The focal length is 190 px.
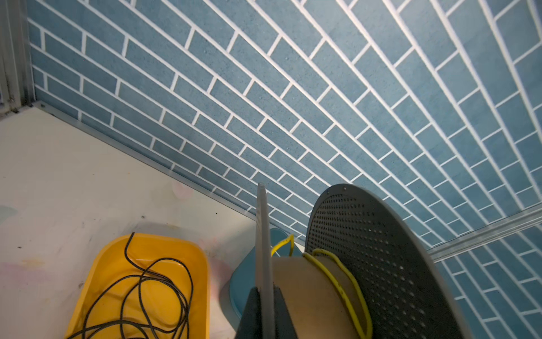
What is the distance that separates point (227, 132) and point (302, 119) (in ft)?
0.569

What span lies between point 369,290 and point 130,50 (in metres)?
0.486

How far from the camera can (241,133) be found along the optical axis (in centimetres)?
44.4

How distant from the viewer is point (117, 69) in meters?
0.372

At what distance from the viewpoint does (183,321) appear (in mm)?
328

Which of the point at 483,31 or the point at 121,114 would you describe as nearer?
the point at 483,31

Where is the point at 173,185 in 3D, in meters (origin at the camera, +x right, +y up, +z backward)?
(-0.225, 0.000, -0.475)

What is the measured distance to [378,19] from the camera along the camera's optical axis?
307 millimetres

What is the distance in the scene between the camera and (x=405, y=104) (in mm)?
384

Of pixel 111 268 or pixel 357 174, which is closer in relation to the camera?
pixel 111 268

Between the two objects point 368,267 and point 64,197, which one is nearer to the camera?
point 368,267

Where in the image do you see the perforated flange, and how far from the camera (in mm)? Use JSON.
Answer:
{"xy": [381, 264], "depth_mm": 96}

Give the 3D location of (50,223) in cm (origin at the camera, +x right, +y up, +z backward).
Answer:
(-33.7, -5.5, -30.0)

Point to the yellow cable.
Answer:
(343,290)

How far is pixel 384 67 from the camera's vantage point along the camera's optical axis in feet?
1.138

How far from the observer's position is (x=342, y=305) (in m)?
0.110

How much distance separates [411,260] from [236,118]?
0.401 metres

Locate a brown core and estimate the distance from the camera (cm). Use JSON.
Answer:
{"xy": [305, 293], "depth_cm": 11.3}

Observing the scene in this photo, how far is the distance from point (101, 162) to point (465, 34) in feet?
2.305

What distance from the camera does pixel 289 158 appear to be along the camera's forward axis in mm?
480
